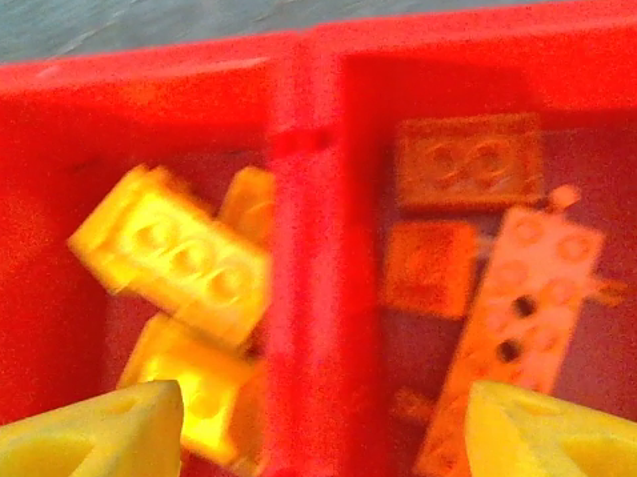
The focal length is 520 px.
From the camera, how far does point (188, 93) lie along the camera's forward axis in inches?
6.61

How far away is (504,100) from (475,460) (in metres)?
0.118

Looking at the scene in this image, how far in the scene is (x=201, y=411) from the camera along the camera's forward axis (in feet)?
0.532

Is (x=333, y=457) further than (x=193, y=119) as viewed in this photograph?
No

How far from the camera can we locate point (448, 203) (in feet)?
0.618

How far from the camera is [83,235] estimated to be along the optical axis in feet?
0.655

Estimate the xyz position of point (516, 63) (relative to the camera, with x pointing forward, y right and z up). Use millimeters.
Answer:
(143, 56, 49)

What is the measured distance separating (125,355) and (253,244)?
0.086m

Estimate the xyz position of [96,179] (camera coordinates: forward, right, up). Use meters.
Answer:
(0.225, -0.096, 0.026)

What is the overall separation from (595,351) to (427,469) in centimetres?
7.3

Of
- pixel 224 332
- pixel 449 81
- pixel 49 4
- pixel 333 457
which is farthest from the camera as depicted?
pixel 49 4

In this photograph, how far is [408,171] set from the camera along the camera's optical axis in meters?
0.192

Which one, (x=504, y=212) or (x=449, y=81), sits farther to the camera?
(x=504, y=212)

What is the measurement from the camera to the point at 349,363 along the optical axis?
0.456 feet

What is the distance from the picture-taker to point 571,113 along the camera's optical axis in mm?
178

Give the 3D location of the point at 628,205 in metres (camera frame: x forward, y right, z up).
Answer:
(0.188, 0.114, 0.012)

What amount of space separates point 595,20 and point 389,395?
0.141 meters

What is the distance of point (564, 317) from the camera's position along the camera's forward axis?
6.73 inches

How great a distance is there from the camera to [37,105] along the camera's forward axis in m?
0.176

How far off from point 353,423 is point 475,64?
104mm

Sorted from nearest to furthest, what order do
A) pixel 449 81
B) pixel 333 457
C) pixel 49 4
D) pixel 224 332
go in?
pixel 333 457 < pixel 449 81 < pixel 224 332 < pixel 49 4

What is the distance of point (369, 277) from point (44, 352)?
12.5 centimetres

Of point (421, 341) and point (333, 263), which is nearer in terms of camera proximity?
point (333, 263)
